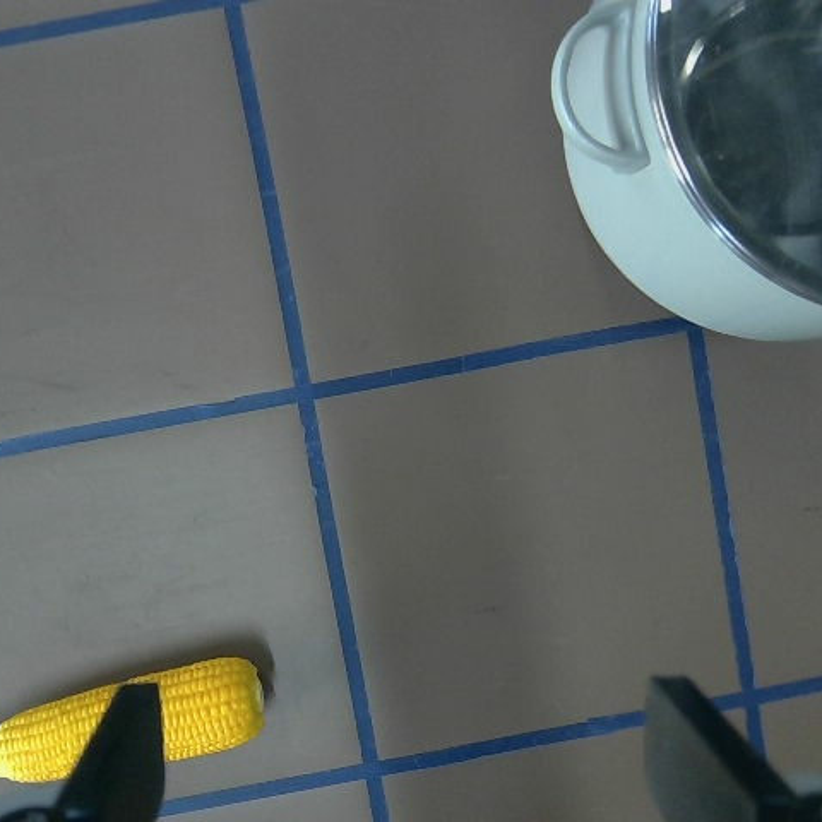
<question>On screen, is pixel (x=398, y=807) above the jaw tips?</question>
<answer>no</answer>
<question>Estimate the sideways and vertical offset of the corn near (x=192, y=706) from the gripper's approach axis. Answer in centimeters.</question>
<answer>left by 9.2 centimeters, down by 13.5 centimeters</answer>
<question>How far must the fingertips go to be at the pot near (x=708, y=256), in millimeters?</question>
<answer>286 millimeters</answer>
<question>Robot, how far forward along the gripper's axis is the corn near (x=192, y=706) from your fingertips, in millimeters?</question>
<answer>269 millimeters</answer>
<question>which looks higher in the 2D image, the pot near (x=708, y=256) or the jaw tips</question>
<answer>the pot near (x=708, y=256)</answer>
